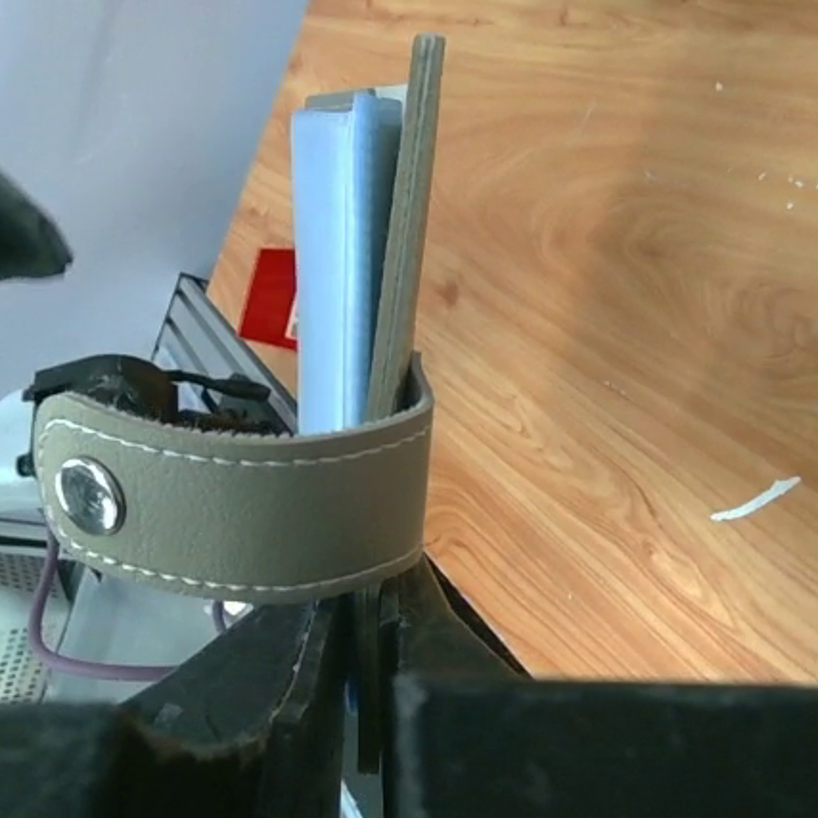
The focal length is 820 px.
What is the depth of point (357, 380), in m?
0.109
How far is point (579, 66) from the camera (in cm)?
37.8
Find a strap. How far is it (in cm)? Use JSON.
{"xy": [259, 518], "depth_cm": 9.2}
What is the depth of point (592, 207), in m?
0.356
